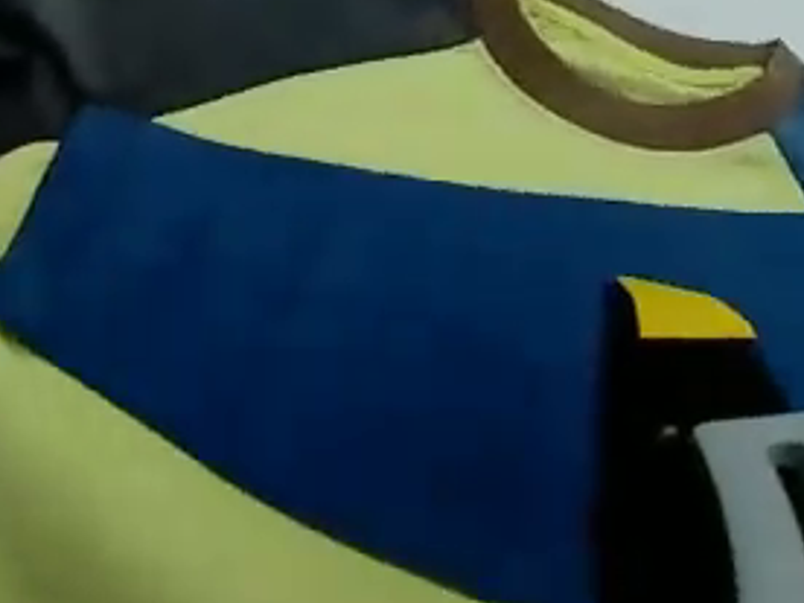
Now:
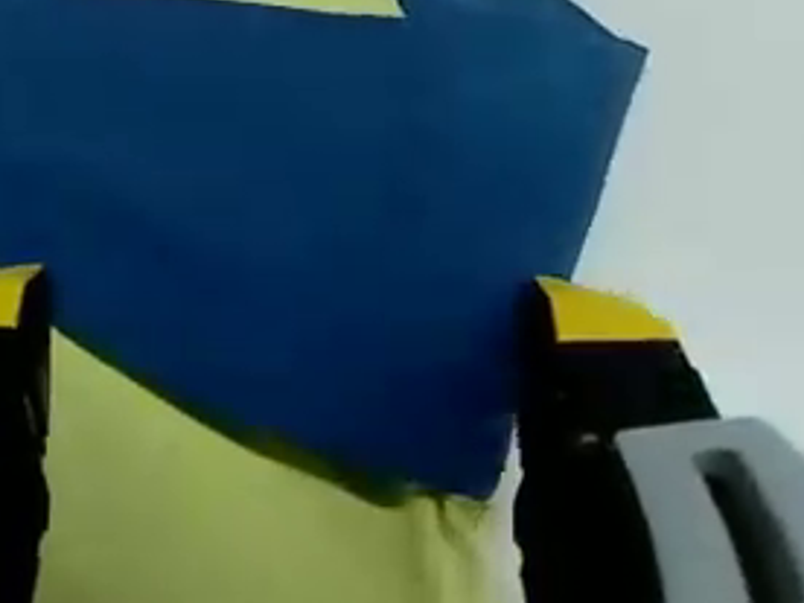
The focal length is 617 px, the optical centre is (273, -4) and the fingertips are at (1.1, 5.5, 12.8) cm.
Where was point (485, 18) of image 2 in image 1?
out of view
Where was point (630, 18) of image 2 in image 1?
out of view
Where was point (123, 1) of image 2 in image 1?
[529, 208]
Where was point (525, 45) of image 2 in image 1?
out of view
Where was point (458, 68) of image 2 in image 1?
out of view
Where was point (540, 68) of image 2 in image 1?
out of view
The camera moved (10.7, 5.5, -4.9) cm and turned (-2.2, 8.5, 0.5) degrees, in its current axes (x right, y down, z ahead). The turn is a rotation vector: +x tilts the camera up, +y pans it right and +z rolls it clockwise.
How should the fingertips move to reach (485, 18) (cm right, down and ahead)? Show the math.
Same point in image 1: out of view, so can't triangulate
Estimated depth ≈ 20.2 cm
Right of the camera ≈ 7.2 cm
Down from the camera ≈ 0.8 cm
From the fingertips = (right, down, depth) - fingertips = (7.2, 0.8, 20.2) - (1.1, 5.5, 12.8) = (6.1, -4.7, 7.4) cm
If I closed now, would that point be between the fingertips? no
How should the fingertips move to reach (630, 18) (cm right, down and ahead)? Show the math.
Same point in image 1: out of view, so can't triangulate
Estimated depth ≈ 20.3 cm
Right of the camera ≈ 13.3 cm
Down from the camera ≈ 0.8 cm
From the fingertips = (right, down, depth) - fingertips = (13.3, 0.8, 20.3) - (1.1, 5.5, 12.8) = (12.2, -4.7, 7.5) cm
If I closed now, would that point be between the fingertips? no
